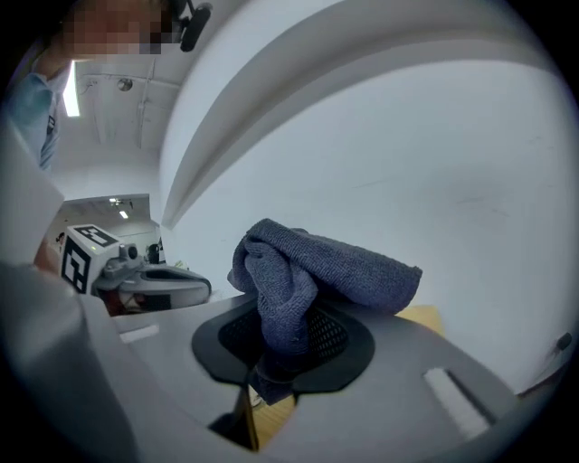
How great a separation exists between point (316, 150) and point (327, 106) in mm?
138

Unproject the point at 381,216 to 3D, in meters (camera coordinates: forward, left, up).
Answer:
(0.275, -0.208, 0.027)

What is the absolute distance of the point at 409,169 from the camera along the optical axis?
22.3 cm

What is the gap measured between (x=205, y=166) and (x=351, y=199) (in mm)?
897

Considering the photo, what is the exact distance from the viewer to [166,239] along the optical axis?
2146mm

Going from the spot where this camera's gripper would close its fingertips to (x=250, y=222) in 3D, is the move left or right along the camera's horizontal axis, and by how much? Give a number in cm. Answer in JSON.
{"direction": "left", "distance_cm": 15.7}

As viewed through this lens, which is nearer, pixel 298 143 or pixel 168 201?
pixel 298 143

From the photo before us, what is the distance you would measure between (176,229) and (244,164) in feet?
5.820

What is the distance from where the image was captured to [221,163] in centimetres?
65.1

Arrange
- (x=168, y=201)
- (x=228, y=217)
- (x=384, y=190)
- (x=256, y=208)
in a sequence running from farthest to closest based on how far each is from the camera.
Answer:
(x=168, y=201) → (x=228, y=217) → (x=256, y=208) → (x=384, y=190)

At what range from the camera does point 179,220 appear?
1.428m

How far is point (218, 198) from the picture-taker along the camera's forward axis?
70.6cm

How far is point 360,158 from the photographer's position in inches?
11.13

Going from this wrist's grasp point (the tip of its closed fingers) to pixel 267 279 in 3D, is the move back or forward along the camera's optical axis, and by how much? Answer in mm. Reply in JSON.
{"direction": "back", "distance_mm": 30}

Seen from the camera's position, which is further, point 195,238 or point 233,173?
point 195,238

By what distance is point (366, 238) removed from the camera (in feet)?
0.985

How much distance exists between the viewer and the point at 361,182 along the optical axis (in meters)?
0.291

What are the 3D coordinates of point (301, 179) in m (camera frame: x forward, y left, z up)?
(0.386, -0.036, 0.143)

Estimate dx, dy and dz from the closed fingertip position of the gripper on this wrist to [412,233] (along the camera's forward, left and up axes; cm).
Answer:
(13.1, -27.2, 4.1)

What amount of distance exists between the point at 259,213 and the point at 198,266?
1095 millimetres

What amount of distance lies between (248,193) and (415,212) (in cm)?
54.6

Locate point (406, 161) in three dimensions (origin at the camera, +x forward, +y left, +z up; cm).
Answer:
(22.3, -25.2, 14.4)

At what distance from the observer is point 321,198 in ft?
1.174

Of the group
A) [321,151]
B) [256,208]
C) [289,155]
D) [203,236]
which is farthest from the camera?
[203,236]

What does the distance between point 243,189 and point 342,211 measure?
41.5 cm

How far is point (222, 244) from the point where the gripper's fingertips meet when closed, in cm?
75.3

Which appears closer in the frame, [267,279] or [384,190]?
[267,279]
